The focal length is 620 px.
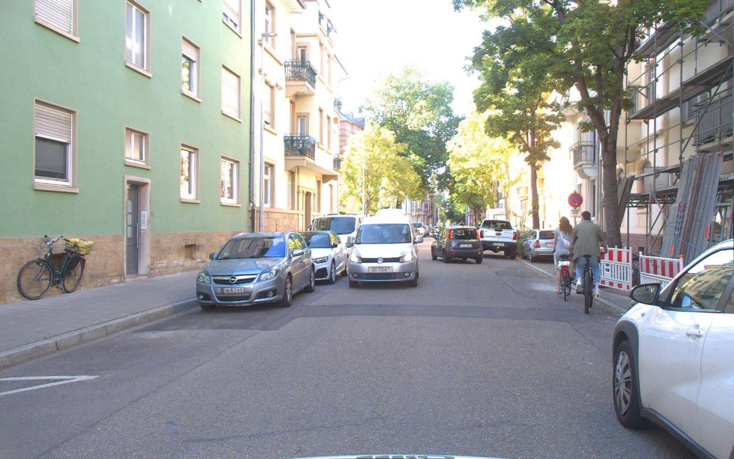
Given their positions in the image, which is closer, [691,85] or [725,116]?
[725,116]

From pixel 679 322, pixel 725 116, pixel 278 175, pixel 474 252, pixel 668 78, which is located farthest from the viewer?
pixel 278 175

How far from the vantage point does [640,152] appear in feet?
78.1

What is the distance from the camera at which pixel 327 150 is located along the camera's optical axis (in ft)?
111

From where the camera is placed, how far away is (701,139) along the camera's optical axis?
16.2 meters

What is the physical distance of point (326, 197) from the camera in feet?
128

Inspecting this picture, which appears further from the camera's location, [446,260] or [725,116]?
[446,260]

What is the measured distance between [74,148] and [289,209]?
17.1 m

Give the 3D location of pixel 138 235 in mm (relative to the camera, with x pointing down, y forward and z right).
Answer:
(237, 15761, -5992)

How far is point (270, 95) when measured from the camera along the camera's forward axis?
89.2ft

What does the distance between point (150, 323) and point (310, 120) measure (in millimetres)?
21365

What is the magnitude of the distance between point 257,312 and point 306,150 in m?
18.3

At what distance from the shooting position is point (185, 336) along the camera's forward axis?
9004mm

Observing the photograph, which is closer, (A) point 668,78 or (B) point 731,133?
(B) point 731,133

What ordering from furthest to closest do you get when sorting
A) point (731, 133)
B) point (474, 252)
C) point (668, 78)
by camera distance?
point (474, 252), point (668, 78), point (731, 133)

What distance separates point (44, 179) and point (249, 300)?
466cm

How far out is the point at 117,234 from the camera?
14.3 metres

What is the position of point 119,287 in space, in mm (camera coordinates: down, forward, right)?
(1317, 13853, -5701)

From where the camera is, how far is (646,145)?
907 inches

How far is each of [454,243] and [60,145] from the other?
15.5 metres

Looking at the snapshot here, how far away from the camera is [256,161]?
24.6 meters

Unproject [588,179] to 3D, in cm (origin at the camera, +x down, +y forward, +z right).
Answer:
(-232, 3255, 1136)

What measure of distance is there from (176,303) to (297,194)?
1935 centimetres
